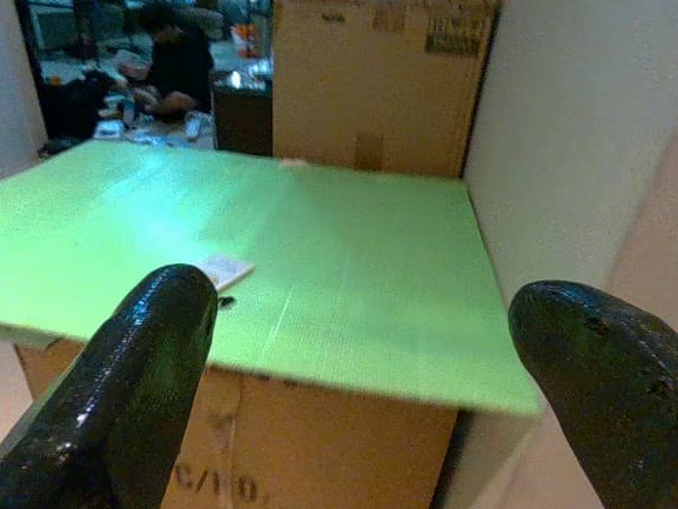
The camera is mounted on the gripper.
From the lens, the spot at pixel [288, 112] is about 78.9cm away.
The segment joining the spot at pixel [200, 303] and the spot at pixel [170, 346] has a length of 1.7cm.
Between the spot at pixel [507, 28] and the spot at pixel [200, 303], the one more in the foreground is the spot at pixel [200, 303].
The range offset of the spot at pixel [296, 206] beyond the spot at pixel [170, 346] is 55.0cm.
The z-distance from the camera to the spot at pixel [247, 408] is 52.2cm.
